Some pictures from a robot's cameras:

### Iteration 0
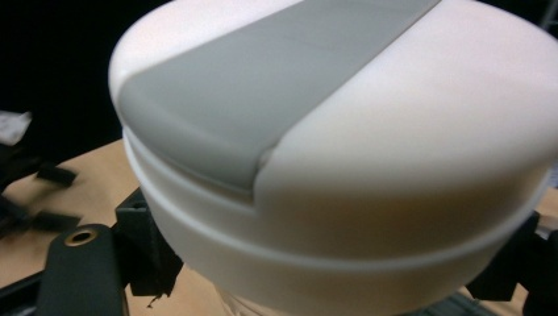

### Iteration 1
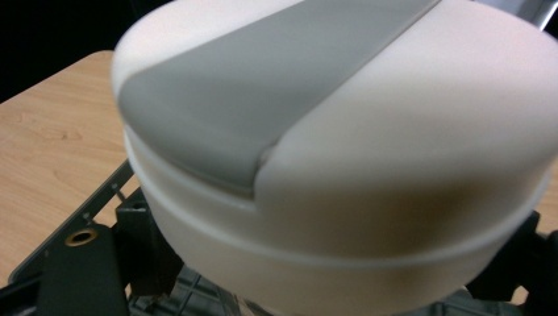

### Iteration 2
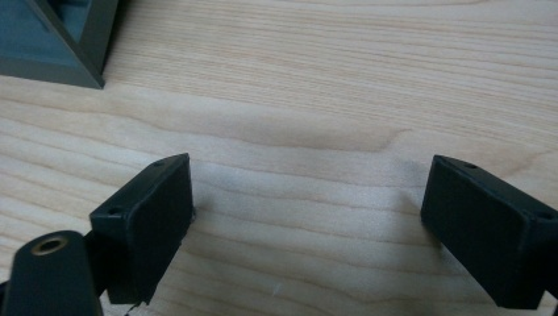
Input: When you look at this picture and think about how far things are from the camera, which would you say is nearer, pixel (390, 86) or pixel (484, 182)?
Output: Pixel (484, 182).
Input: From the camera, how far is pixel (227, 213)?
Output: That's 10.1 centimetres.
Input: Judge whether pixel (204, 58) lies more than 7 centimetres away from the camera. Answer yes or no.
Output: yes
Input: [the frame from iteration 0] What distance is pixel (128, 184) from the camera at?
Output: Around 39.6 centimetres.
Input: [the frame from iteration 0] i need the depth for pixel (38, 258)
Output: Pixel (38, 258) sits about 29.2 centimetres away.
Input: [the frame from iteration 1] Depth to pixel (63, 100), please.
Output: Looks like 38.9 centimetres.
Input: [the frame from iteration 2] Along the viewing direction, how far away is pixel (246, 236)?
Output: I'd estimate 9.8 centimetres.
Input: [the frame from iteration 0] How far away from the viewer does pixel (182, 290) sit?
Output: 25.9 centimetres.
